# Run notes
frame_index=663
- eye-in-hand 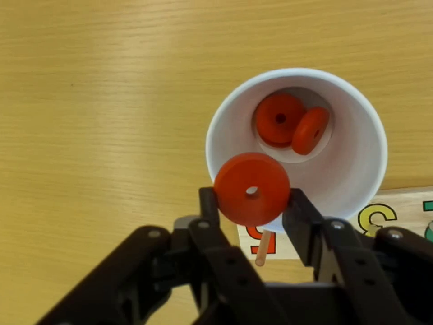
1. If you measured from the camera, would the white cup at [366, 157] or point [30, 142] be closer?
The white cup at [366, 157]
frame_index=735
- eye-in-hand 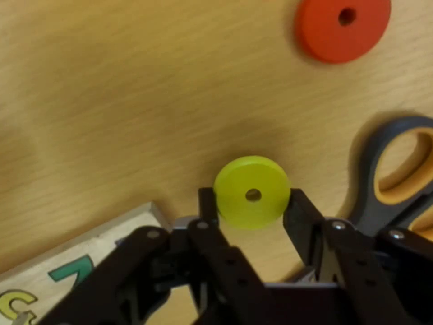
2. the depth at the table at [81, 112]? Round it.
6 inches
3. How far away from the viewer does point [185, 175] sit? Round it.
7 inches
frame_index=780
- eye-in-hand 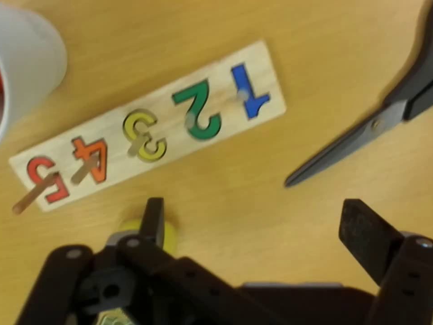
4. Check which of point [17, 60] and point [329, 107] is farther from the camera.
Point [329, 107]
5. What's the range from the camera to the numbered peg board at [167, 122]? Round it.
10 inches
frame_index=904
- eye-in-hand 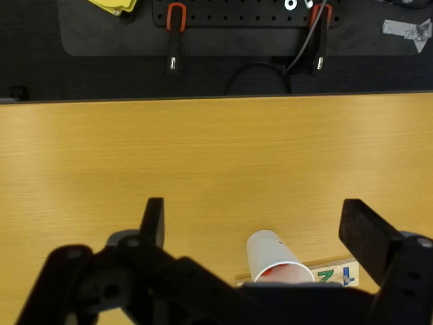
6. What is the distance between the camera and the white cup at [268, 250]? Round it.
20 inches
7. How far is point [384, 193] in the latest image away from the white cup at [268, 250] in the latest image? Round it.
9 inches
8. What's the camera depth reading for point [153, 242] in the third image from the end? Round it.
4 inches
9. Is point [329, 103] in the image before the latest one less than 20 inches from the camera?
Yes
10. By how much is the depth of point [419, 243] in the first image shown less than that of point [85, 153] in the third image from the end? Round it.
2 inches
